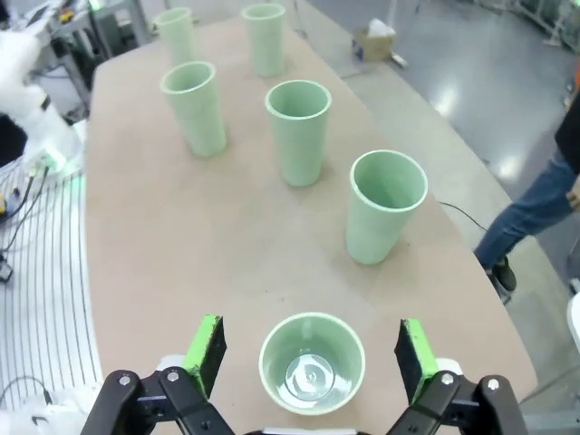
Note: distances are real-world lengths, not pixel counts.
**How distant is point (304, 125) from point (471, 87)? No need to be exact. Write numbers in words.**
Two hundred forty-eight centimetres

**Does the gap between the lens and point (535, 146) exceed 100 centimetres?**
Yes

**Tell me which of point (199, 66) and point (471, 87) sits nearer to the lens.**
Point (199, 66)

**Which is closer to the camera if you compare point (304, 125) and point (484, 212)?**
Point (304, 125)

**How far does the camera sit from point (448, 13)? No need to be exact. Write numbers in words.**
Two hundred ninety-two centimetres

**Range to point (172, 200)? No need to be exact. Write numbers in words.**
Fifty-four centimetres

**So how far is point (484, 212) from point (448, 13)? No need to be exact. Write numbers in words.**
Two hundred ninety-one centimetres

